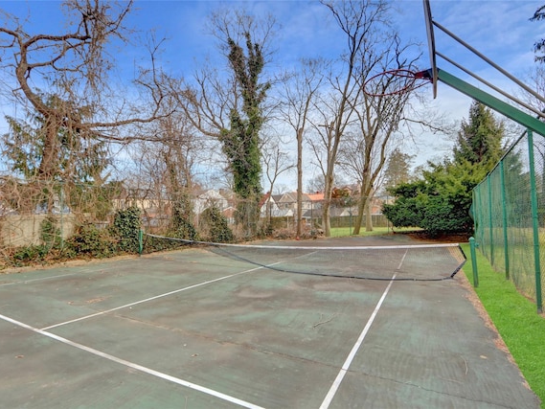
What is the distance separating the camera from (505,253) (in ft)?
23.8

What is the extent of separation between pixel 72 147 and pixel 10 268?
485 centimetres

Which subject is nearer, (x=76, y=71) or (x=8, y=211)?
(x=8, y=211)

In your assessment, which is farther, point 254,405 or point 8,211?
point 8,211

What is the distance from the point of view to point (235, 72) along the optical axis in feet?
68.0

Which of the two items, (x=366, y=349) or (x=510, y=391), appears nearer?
(x=510, y=391)

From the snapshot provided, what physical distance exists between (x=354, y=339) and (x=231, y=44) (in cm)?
2079

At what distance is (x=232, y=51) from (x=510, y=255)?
63.1ft

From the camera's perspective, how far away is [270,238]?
20.9 meters

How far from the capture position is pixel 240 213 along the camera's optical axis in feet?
61.3

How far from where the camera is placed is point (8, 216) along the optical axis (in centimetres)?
971

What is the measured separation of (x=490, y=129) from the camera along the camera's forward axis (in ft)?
89.4

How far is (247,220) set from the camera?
19.2 metres

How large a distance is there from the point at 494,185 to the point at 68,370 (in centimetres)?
941

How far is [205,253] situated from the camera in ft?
45.0

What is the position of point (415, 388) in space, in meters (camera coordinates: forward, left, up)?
(2.97, -1.32, -1.70)

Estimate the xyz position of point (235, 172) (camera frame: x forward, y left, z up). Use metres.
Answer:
(19.96, 2.33, 1.97)

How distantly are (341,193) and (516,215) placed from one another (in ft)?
139

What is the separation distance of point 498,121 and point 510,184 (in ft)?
87.5

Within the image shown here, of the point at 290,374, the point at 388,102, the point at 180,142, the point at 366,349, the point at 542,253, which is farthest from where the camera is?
the point at 388,102

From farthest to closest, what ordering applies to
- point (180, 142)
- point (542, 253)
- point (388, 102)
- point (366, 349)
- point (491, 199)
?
point (388, 102)
point (180, 142)
point (491, 199)
point (542, 253)
point (366, 349)

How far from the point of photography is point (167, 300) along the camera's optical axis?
20.1 ft

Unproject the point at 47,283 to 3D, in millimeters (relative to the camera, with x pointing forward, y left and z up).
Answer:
(7734, 5426, -1893)
